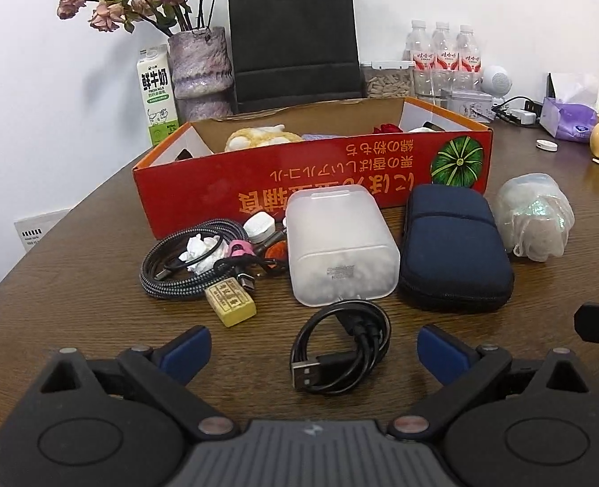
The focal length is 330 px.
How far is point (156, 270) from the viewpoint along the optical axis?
244mm

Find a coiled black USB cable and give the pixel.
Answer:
[345, 351]

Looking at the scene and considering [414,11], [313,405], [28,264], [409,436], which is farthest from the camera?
[414,11]

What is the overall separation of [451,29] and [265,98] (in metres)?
0.482

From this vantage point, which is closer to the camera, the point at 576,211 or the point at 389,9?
the point at 576,211

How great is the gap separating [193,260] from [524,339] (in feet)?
0.715

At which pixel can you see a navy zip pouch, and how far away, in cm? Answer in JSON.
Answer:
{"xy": [452, 246], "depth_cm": 19.2}

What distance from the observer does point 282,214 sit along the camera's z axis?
290mm

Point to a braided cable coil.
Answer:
[172, 288]

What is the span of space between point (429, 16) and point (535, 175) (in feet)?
2.136

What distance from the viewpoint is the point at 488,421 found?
2.10 inches

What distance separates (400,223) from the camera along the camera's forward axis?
0.273m

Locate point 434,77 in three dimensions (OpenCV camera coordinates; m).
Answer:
(0.285, -0.358, 0.609)

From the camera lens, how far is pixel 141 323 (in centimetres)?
20.3

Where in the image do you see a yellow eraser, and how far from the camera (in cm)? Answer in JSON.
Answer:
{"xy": [231, 302], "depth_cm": 19.5}

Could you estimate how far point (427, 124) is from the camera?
0.390 m

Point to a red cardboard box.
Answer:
(318, 179)

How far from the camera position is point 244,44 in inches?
22.96

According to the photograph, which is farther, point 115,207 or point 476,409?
point 115,207

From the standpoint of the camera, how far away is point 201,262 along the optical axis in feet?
0.742

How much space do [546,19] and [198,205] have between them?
97.9cm

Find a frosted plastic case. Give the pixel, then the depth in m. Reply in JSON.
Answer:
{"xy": [340, 244], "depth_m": 0.187}

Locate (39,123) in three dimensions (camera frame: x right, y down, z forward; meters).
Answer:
(-0.813, -0.370, 0.754)
